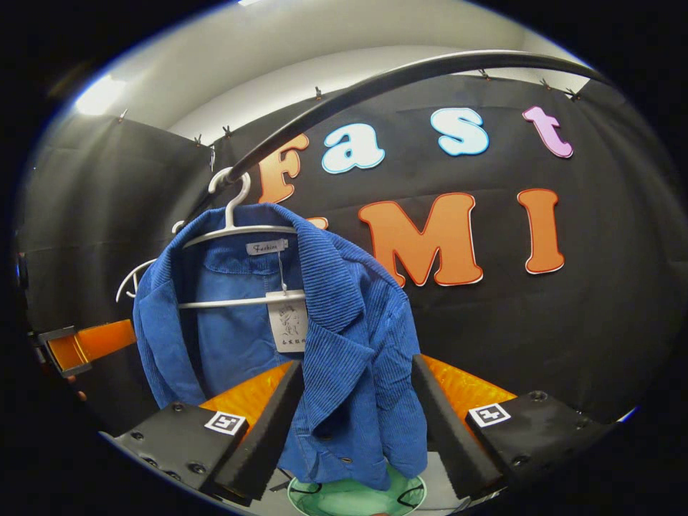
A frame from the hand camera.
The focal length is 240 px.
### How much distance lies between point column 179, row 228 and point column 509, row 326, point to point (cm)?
108.6

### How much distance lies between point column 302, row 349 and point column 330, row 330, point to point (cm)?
8.0

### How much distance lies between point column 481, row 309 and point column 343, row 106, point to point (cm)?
72.5

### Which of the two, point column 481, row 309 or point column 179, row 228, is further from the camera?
point column 481, row 309

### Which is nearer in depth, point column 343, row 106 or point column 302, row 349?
point column 343, row 106

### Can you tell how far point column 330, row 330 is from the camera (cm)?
23.4

